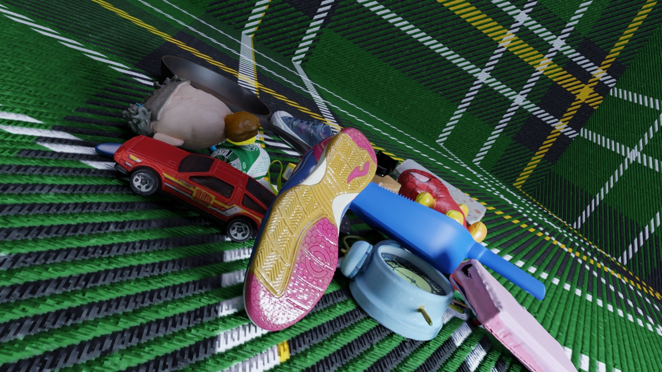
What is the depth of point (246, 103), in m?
0.890
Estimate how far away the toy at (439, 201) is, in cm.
94.9
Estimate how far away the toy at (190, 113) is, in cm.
62.4
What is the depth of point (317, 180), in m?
0.748
